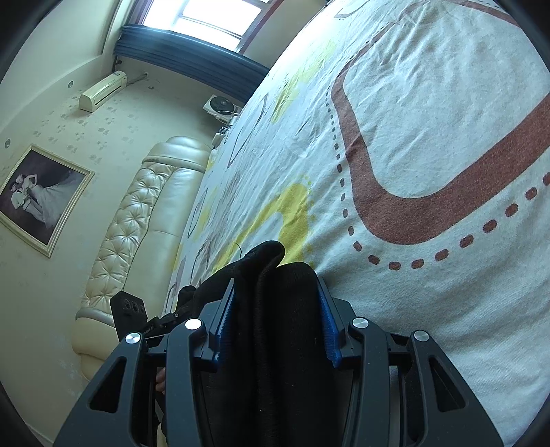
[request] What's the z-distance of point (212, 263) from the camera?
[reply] The camera is 347 mm from point (212, 263).
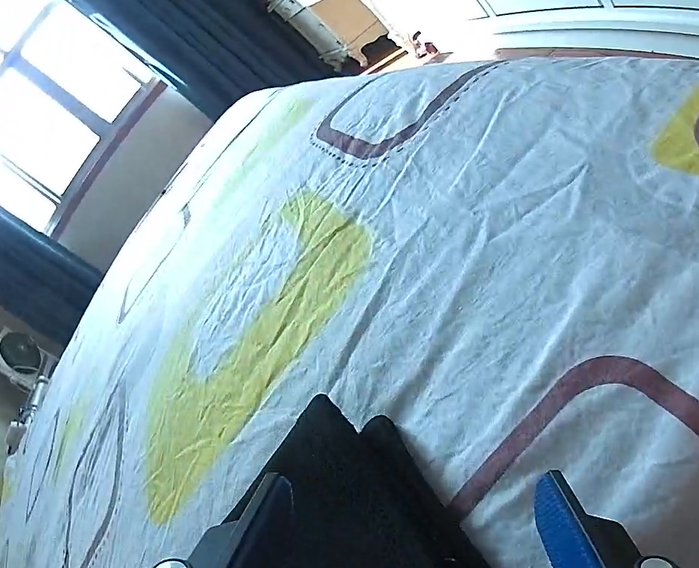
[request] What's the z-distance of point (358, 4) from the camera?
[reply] The camera is 1994 mm from point (358, 4).
